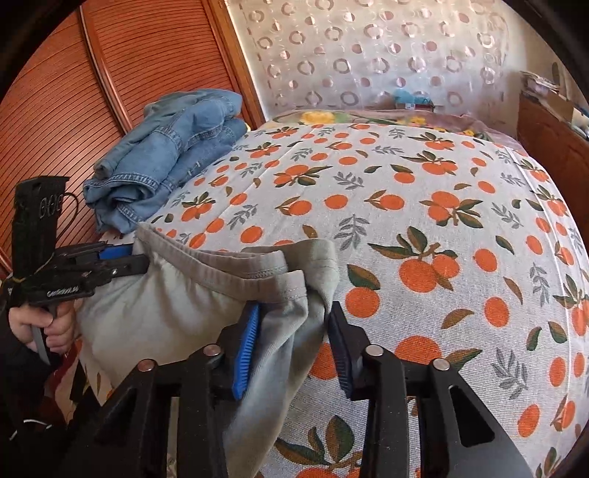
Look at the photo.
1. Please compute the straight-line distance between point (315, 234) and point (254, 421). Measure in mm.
I'd say 138mm.
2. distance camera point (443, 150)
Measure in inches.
It's about 8.6in away.
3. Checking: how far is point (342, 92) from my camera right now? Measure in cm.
Its depth is about 158.8cm.
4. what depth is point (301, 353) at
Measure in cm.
Its depth is about 11.1cm.
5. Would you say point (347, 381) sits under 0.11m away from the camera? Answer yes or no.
Yes.
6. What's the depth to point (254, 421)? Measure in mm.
About 89mm.
